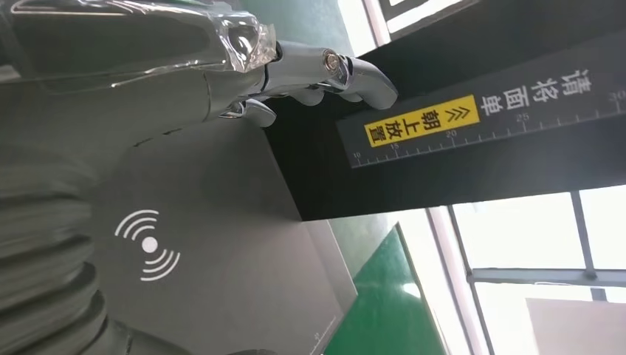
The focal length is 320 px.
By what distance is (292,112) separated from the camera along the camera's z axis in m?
0.346

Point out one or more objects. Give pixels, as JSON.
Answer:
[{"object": "white wireless symbol", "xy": [148, 245]}, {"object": "yellow label", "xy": [422, 120]}]

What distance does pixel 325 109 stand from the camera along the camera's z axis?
1.062ft

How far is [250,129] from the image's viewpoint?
371 millimetres

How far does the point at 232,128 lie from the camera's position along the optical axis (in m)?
0.350
